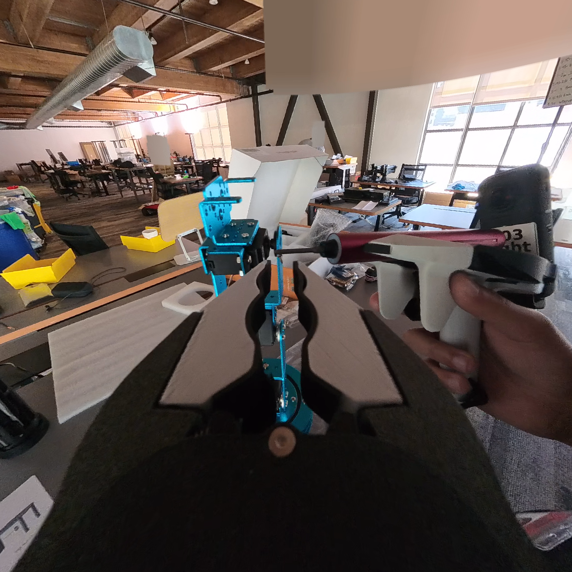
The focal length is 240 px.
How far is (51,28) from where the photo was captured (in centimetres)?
450.4

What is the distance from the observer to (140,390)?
66 mm

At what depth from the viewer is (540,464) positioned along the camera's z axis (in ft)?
3.925

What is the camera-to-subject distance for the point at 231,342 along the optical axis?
0.080 meters

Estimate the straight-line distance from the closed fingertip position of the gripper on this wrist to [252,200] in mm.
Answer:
595

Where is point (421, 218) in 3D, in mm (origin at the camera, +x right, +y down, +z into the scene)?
(1308, -656, 2323)

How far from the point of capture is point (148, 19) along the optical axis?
3863 mm

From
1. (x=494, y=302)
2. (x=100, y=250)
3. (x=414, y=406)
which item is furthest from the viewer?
(x=100, y=250)

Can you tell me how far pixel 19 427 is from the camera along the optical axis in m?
0.323

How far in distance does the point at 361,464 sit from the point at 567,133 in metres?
6.360

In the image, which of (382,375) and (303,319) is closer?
(382,375)

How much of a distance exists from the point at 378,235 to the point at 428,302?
0.180 feet

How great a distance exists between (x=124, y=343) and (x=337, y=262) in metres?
0.524

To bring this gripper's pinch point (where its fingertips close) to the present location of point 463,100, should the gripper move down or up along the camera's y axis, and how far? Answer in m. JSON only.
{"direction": "up", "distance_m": 3.590}

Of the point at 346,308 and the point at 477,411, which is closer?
the point at 346,308

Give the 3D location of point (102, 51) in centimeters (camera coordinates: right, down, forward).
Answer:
(-266.1, -340.4, 347.7)

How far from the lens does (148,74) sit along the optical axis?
12.066 ft

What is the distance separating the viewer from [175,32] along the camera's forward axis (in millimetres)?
4810

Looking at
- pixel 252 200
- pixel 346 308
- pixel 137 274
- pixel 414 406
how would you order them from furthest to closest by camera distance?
pixel 137 274
pixel 252 200
pixel 346 308
pixel 414 406

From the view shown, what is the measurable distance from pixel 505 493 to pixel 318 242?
4.785 feet

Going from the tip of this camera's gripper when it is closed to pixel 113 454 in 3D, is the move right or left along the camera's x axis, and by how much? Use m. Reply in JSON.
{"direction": "left", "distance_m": 0.038}

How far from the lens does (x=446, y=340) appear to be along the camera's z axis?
19.4 centimetres

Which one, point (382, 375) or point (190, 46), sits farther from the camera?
point (190, 46)

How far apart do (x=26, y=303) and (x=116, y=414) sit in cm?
158.1

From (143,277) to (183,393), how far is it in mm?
1472

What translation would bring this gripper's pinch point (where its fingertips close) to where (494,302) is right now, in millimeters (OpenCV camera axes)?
(136, 25, 4)

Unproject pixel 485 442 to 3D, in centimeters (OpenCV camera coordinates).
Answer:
(106.5, 83.8, 128.2)
